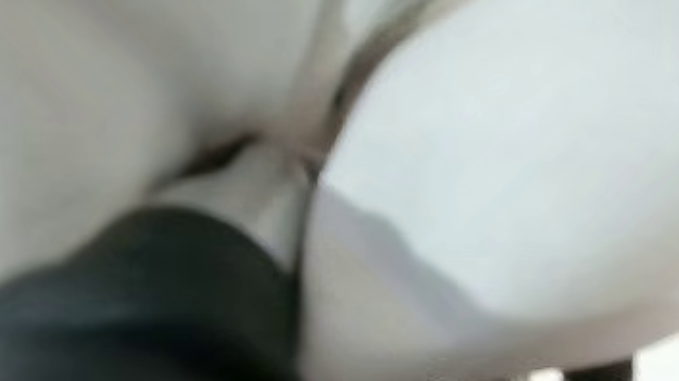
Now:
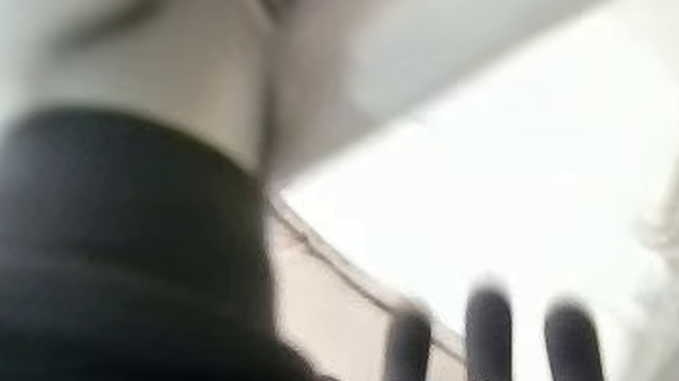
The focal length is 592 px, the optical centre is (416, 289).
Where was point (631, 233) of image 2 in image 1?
out of view
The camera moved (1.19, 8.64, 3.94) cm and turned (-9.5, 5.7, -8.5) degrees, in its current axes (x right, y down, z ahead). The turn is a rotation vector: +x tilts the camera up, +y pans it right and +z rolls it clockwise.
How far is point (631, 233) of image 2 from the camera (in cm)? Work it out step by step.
Match in image 1: out of view, so can't triangulate
Estimated depth ≈ 37.3 cm
